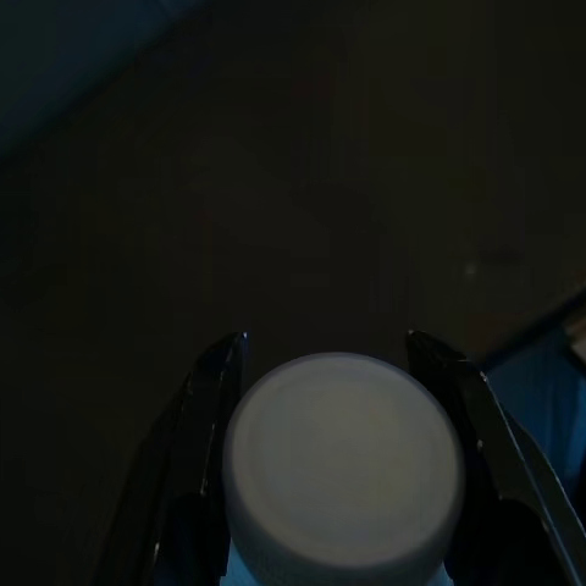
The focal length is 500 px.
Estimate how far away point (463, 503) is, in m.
0.067
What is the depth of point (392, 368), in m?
0.080
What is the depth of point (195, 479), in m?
0.069
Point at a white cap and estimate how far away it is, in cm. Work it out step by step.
Location: (343, 470)
Opposite edges: (224, 470), (462, 470)
Size in the image = 462 − 224 = 238 px
Actual size ≈ 3.4 cm
Distance from the camera = focal length × actual size / size in the image = 500 × 3.4 / 238 = 7.1 cm
